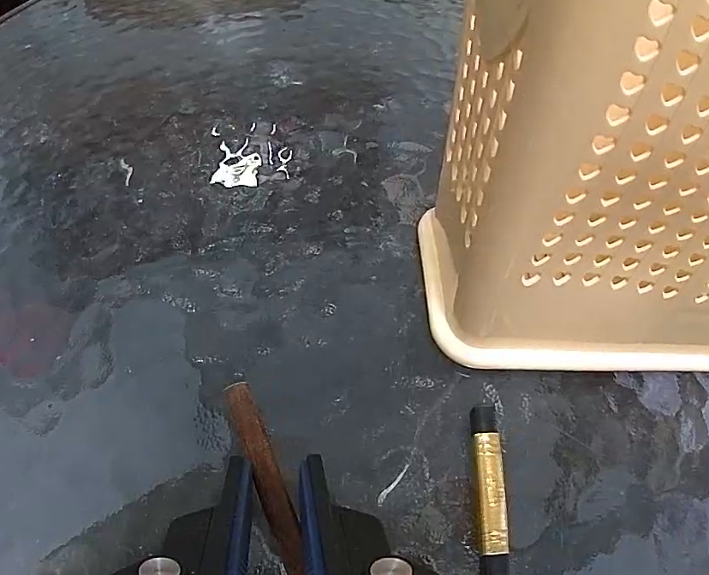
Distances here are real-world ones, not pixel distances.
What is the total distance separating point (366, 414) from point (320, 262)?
55mm

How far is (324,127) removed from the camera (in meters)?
0.22

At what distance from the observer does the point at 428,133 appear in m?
0.22

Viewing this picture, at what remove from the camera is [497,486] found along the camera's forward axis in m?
0.13

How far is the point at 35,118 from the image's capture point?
220 mm

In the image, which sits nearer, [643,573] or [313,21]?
[643,573]

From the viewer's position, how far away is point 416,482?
13.0 centimetres

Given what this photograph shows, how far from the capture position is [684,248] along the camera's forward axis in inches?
4.38

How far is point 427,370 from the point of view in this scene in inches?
5.95

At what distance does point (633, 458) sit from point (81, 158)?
0.779ft

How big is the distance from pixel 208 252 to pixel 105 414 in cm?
6.5

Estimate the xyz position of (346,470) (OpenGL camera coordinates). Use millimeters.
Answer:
(-1, -47, -131)

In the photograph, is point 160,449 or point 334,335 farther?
point 334,335

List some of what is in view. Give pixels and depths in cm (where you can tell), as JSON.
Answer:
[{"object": "brown wooden chopstick", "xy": [259, 446]}, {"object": "round glass table", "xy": [20, 272]}, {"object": "beige perforated utensil holder", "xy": [680, 121], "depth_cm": 8.1}, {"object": "gold band", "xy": [489, 498]}]

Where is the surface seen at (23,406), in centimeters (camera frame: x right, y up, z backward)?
(-9.8, -3.4, -13.1)

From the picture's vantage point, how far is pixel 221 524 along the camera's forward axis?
8.7cm

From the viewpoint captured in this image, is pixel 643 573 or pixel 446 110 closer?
pixel 643 573

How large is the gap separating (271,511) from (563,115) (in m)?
0.11
